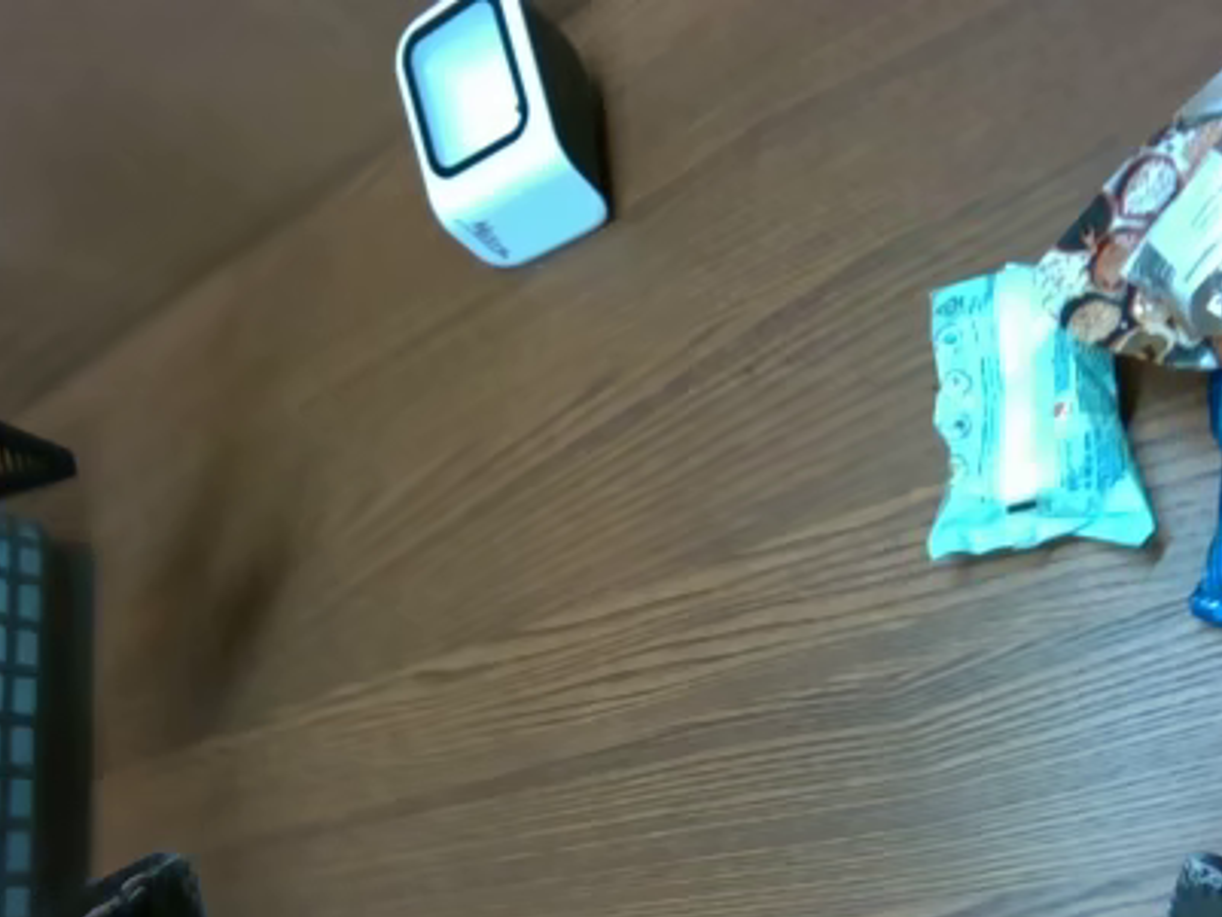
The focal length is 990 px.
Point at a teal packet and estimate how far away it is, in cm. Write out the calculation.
Position in the image: (1043, 485)
Edge pixels: (1020, 265), (1041, 545)
Apparent size = √((1041 - 1020)² + (545 - 265)²) = 281 px
Actual size ≈ 10.7 cm
Depth = focal length × actual size / apparent size = 990 × 10.7 / 281 = 37.7 cm
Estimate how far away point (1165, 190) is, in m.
0.312
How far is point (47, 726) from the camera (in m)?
0.706
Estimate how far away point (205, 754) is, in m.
0.653
